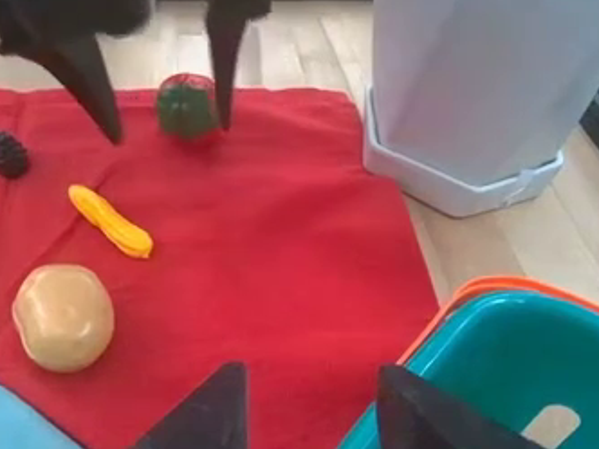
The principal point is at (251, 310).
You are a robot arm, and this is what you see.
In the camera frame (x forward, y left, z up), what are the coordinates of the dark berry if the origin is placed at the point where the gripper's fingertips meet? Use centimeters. (23.1, 15.2, 10.7)
